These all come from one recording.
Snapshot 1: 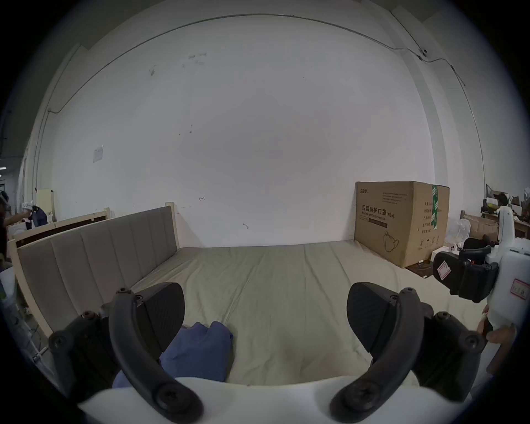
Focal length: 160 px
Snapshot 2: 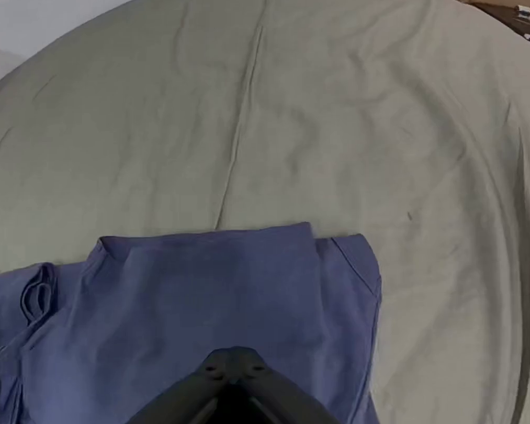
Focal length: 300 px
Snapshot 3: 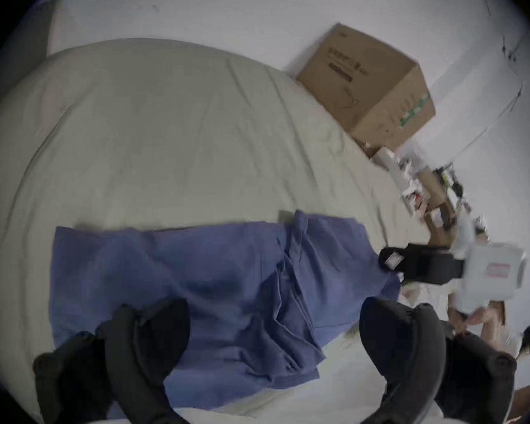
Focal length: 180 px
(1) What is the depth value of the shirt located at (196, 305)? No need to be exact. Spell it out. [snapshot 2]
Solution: seventeen centimetres
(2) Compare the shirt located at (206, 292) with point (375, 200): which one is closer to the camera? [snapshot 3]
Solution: the shirt located at (206, 292)
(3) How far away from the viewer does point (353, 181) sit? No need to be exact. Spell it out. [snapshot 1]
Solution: one hundred seventeen centimetres
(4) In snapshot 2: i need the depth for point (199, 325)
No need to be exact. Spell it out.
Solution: sixteen centimetres
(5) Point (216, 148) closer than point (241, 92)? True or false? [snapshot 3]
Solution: true
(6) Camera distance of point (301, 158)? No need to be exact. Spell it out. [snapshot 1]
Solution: one hundred thirteen centimetres
